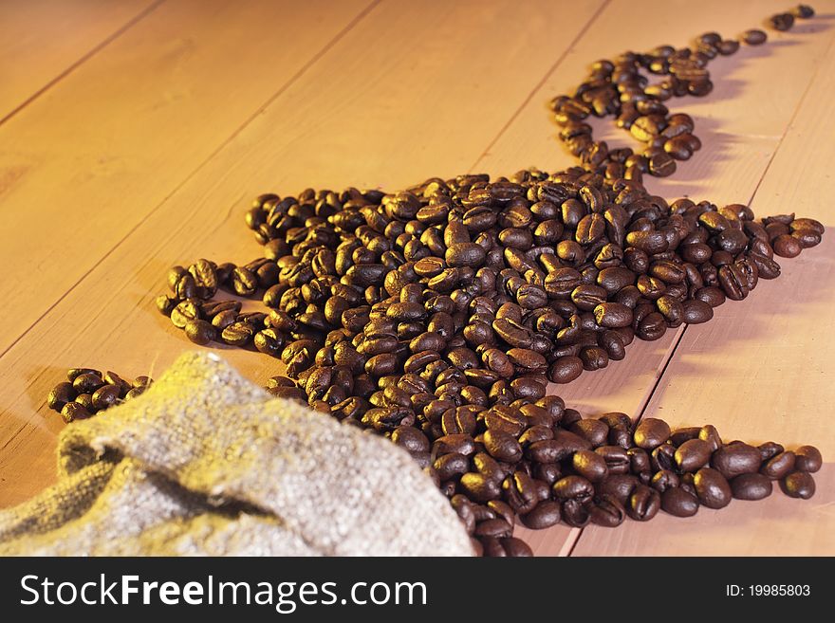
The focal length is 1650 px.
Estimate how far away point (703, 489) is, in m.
0.38
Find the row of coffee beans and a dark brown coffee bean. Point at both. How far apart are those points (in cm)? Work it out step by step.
Row of coffee beans: pixel (532, 459), depth ≈ 38.0 cm
Dark brown coffee bean: pixel (736, 460), depth ≈ 38.1 cm
Difference in the image plane ≈ 4.7 cm
Depth difference = 38.1 - 38.0 = 0.1 cm
Total distance = sqrt(difference in the image plane^2 + depth difference^2) = sqrt(4.7^2 + 0.1^2) = 4.7 cm
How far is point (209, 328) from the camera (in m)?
0.44
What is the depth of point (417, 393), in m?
0.40
